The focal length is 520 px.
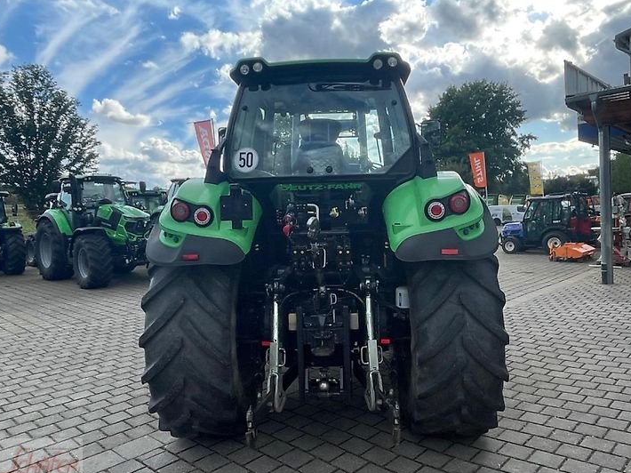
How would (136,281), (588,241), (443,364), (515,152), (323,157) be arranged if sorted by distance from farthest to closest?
(515,152) > (588,241) > (136,281) > (323,157) > (443,364)

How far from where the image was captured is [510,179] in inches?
1788

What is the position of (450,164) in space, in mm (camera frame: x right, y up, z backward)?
(11281, 6069, -42935)

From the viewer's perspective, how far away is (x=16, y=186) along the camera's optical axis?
21.9 metres

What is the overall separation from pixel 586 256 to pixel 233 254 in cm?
1354

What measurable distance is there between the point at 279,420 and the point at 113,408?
57.3 inches

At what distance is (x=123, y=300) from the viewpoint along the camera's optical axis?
919cm

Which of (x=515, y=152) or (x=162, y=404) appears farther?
(x=515, y=152)

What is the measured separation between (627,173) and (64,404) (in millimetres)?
46759

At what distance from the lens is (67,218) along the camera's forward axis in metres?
11.8

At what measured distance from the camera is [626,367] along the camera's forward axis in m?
4.65

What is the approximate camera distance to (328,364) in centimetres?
318

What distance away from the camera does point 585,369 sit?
15.3 feet

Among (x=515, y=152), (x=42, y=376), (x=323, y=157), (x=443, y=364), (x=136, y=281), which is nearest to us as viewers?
(x=443, y=364)

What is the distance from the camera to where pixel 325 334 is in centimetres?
310

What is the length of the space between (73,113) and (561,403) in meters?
24.1

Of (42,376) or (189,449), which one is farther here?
(42,376)

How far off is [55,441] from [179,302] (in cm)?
155

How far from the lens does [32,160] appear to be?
22.1 meters

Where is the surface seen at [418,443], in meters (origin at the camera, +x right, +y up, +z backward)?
(0.65, -1.31, -3.26)

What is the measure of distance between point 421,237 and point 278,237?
1.20 m

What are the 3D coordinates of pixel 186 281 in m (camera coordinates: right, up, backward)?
(-0.79, -0.27, -3.16)

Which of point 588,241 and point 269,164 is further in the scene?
point 588,241
